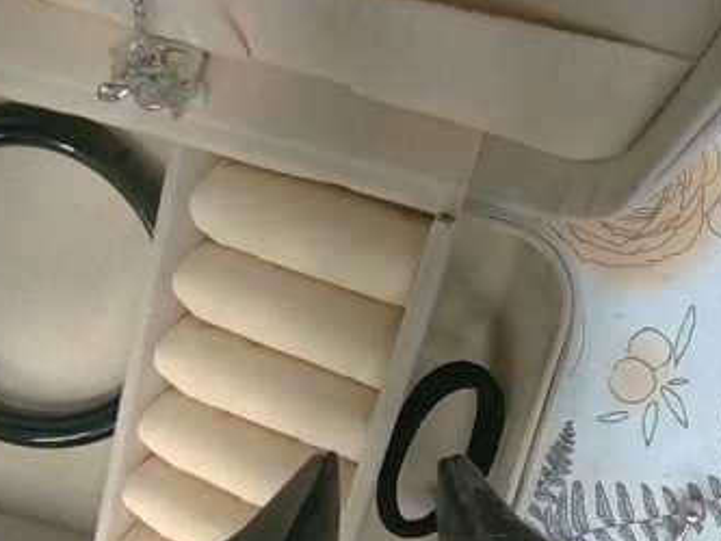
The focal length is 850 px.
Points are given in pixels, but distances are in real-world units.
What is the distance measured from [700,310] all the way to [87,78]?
13.2cm

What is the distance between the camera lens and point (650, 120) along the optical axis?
137mm

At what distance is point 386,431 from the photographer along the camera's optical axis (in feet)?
0.543

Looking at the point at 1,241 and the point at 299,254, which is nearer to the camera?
the point at 299,254

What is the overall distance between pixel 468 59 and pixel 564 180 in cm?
2.9

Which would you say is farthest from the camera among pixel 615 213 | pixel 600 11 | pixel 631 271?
pixel 631 271

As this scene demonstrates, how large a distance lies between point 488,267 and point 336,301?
0.030 meters

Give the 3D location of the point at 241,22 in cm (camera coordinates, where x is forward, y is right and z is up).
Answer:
(15.0, -2.0, 4.1)

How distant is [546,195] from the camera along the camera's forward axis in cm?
15.4

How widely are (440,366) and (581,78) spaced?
0.063 metres

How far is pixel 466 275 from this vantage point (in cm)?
16.5

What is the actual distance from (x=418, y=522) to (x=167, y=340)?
6.7 cm

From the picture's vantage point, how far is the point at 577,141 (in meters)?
0.146

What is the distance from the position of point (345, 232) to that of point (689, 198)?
0.074 meters

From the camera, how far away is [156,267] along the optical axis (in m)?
0.170

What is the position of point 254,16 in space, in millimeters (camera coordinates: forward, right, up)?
(146, -17, 42)

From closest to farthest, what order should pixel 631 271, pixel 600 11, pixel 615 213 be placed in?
pixel 600 11, pixel 615 213, pixel 631 271

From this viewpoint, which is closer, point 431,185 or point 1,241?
point 431,185

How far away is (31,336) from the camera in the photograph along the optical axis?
198 millimetres

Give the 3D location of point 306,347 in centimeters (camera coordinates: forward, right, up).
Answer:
(16.7, -1.1, -1.5)

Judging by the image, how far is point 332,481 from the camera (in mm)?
145

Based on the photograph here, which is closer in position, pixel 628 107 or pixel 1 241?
pixel 628 107

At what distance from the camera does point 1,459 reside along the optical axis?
202 mm
